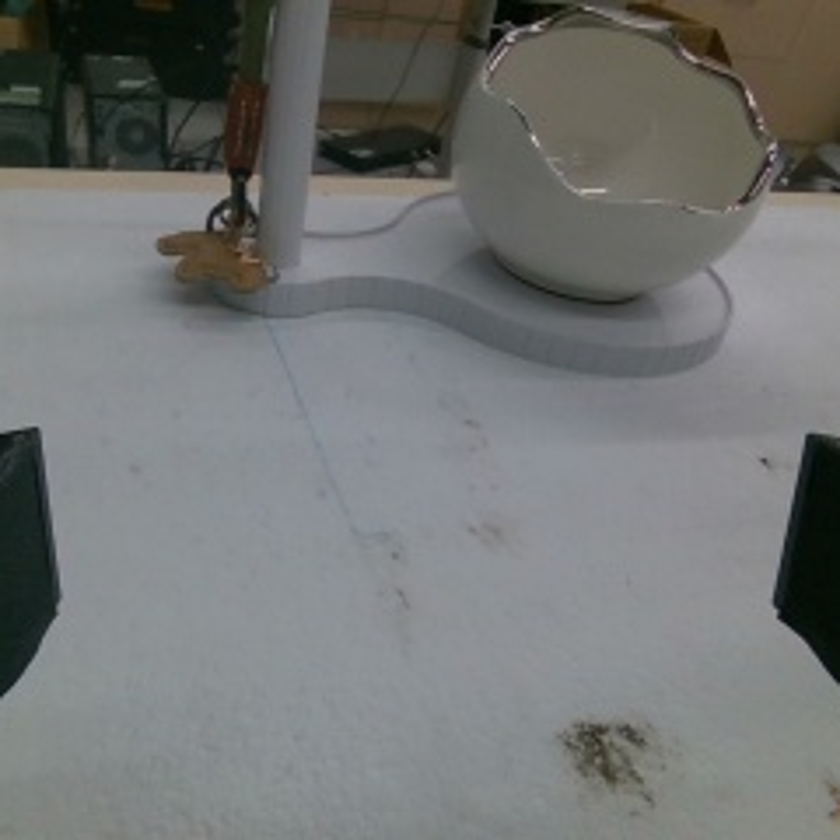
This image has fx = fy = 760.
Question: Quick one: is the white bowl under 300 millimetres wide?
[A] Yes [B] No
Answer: A

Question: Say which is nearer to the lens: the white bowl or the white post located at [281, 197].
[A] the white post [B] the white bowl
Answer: A

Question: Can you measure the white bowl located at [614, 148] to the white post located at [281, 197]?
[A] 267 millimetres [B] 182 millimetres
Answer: B

